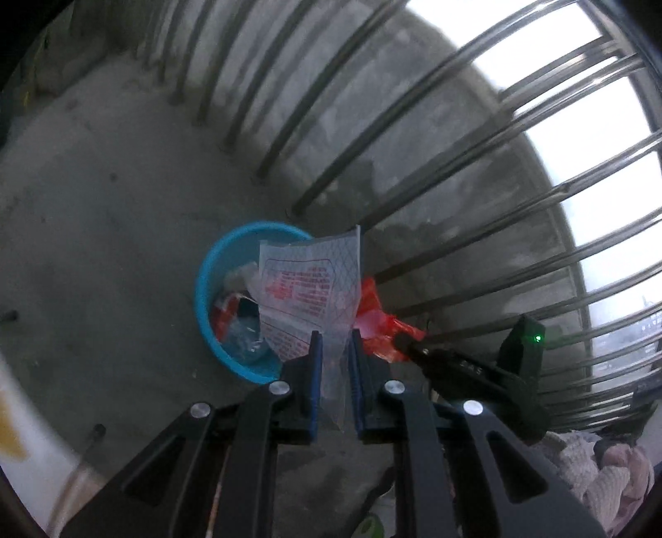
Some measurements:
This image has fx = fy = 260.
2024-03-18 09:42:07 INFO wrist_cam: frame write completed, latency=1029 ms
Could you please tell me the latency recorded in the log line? 1029 ms
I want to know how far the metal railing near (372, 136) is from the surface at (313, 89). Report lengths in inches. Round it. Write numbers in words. seven inches
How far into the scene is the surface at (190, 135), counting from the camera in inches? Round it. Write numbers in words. twenty-two inches
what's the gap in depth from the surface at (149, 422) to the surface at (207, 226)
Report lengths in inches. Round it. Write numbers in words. seven inches
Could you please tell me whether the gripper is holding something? Yes, the gripper is holding a clear plastic bag with red printing on it.
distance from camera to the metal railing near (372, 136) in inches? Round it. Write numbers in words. eighteen inches
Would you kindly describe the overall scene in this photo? A dark two-jawed gripper reaches down over a grey concrete floor, pinching a clear plastic bag above a round blue bin with rubbish inside. Metal bars curve across the upper and right side of the view, with bright light coming through them. Some light-coloured fabric is visible in the lower right corner.
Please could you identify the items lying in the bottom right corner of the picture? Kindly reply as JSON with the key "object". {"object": "light-coloured fabric"}
